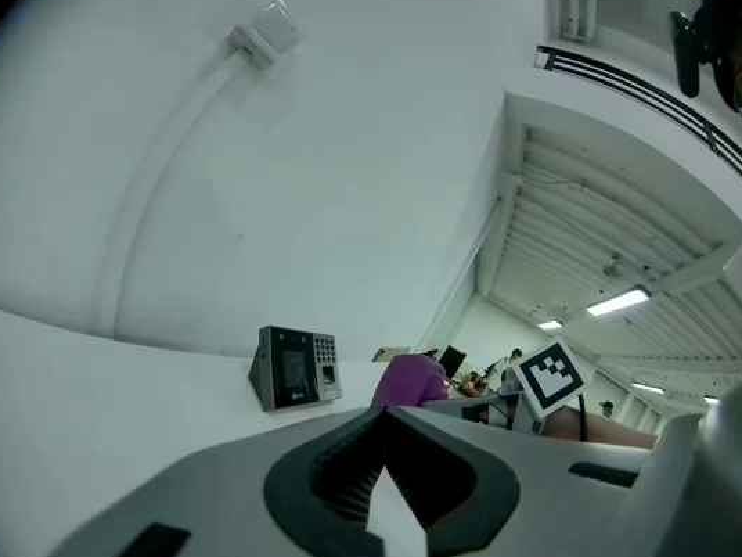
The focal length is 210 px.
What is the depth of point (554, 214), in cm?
178.2
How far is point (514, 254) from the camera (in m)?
3.10
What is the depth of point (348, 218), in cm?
52.0
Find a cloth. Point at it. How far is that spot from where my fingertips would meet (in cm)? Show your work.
Where the fingertips would meet: pixel (395, 404), depth ≈ 11.0 cm
Cloth: pixel (410, 378), depth ≈ 26.6 cm
Forward = object depth - fingertip depth = 26.6 - 11.0 = 15.6 cm
Right of the fingertips ≈ 3.1 cm
Down from the fingertips ≈ 4.0 cm
Straight-line distance = √(forward² + right² + down²) = √(15.6² + 3.1² + 4.0²) = 16.4 cm
